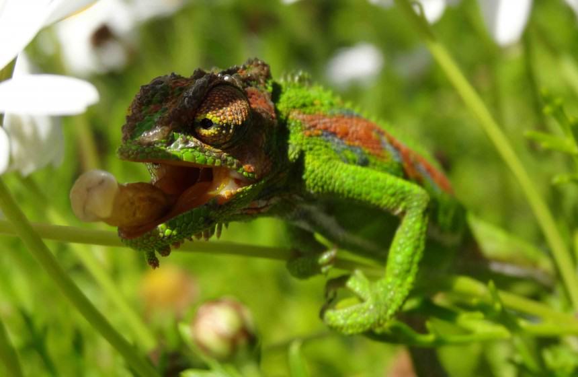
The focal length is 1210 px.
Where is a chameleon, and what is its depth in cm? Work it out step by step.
Position in the image: (292, 180)
Edge pixels: (128, 112), (453, 250)
Apparent span = √((453 - 128)² + (250 - 112)²) = 353 px
True span ≈ 4.5 cm
Depth = focal length · true span / apparent span = 1210 · 4.5 / 353 = 15.4 cm
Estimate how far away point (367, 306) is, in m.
0.15
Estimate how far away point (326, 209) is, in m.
0.16
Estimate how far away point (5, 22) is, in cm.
12.2
